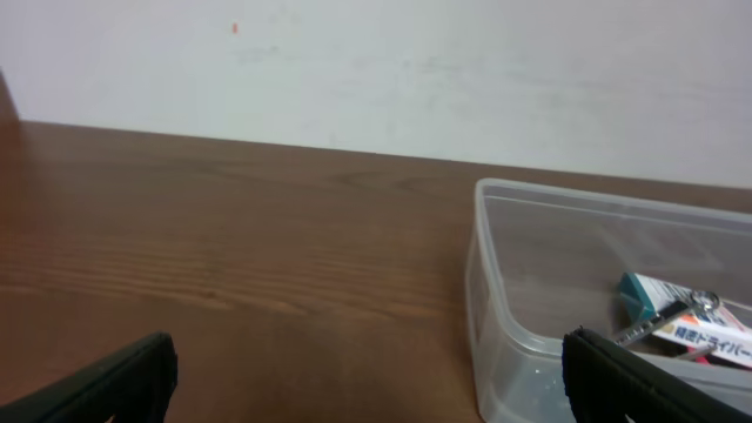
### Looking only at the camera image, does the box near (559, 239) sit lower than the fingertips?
No.

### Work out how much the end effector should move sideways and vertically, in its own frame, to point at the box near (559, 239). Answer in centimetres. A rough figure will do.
It's 17 cm right and 11 cm down.

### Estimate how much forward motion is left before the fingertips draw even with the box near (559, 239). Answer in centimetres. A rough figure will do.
About 25 cm along the axis.

